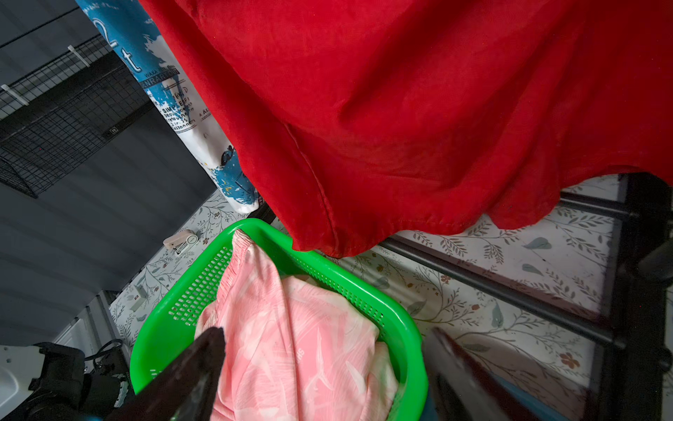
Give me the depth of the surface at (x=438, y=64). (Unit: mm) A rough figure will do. 170 mm.
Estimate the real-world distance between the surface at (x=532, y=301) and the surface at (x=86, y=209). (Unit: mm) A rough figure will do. 858 mm.
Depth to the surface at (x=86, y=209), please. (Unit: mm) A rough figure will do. 555 mm.
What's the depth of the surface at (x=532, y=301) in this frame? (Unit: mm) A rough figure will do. 269 mm.
